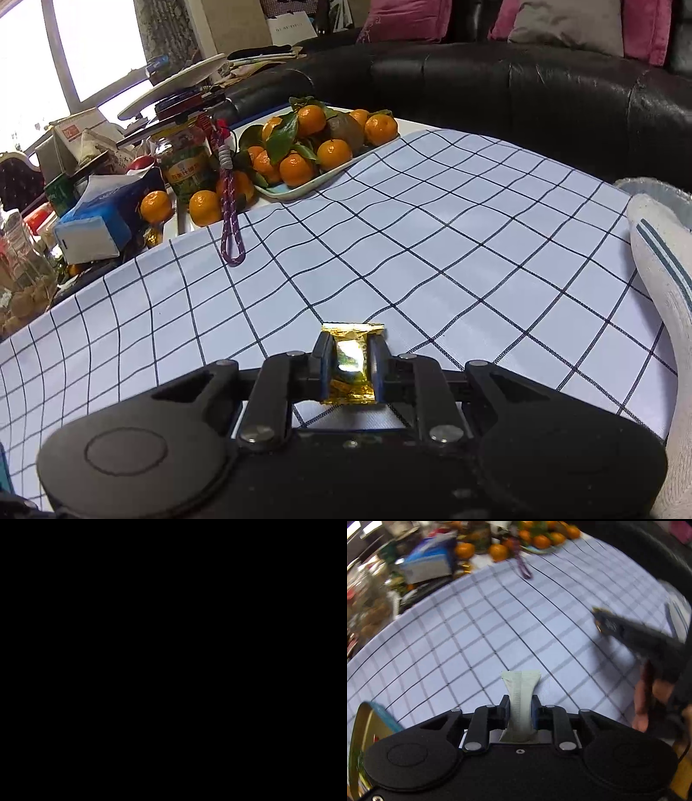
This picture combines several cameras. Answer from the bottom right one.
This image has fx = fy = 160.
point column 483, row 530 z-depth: 26.8 centimetres
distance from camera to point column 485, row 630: 23.5 centimetres
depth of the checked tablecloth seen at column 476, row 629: 23.7 centimetres
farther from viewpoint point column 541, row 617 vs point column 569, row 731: point column 541, row 617
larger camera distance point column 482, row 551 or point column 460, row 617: point column 482, row 551
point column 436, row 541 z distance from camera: 23.2 centimetres
